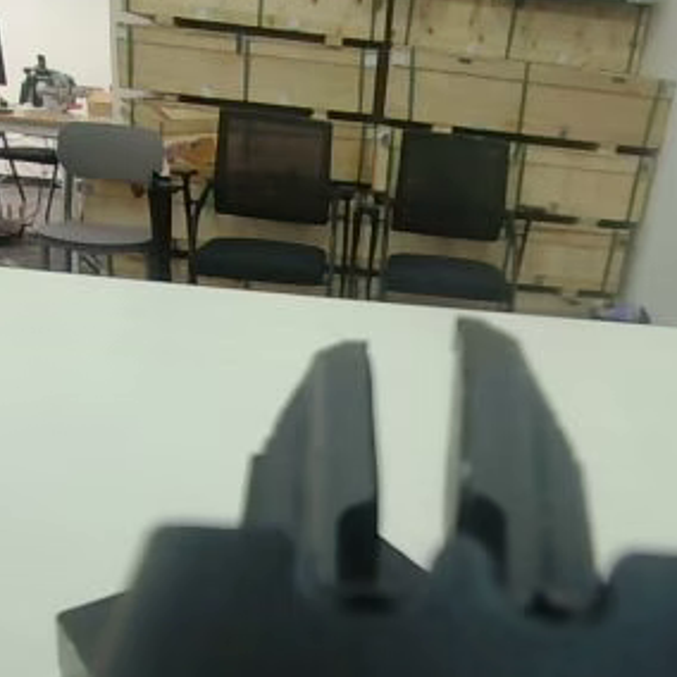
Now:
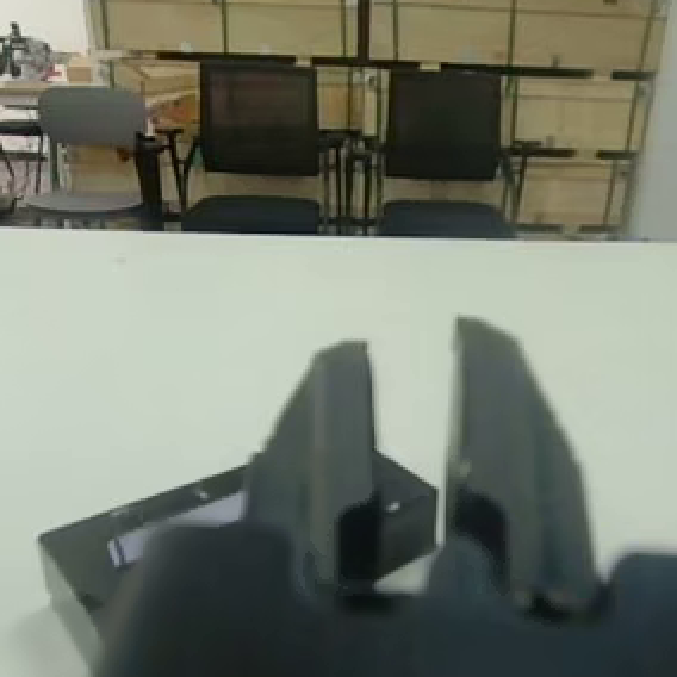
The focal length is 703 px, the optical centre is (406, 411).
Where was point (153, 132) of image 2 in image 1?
[169, 172]
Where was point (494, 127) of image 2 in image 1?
[500, 190]
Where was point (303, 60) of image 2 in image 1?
[320, 114]
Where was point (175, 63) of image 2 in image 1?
[195, 106]
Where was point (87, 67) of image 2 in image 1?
[108, 103]
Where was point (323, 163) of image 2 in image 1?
[331, 213]
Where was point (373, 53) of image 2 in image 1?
[387, 112]
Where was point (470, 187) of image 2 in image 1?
[473, 245]
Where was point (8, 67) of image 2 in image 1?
[30, 97]
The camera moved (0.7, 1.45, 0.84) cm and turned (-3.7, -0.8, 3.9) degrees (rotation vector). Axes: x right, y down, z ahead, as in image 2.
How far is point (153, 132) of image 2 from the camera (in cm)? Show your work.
Same point in image 1: (169, 172)
Lens distortion: small
Without the rotation = (169, 172) rotated by (3.7, 0.8, -3.9) degrees = (157, 138)
Disparity in y = 138 − 132 = 6 px, too small to triangulate
Depth by eye ≈ 216.7 cm
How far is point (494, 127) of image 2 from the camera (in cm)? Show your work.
Same point in image 1: (500, 190)
Lens distortion: small
Without the rotation = (500, 190) rotated by (3.7, 0.8, -3.9) degrees = (495, 132)
Disparity in y = 132 − 127 = 5 px, too small to triangulate
Depth by eye ≈ 234.2 cm
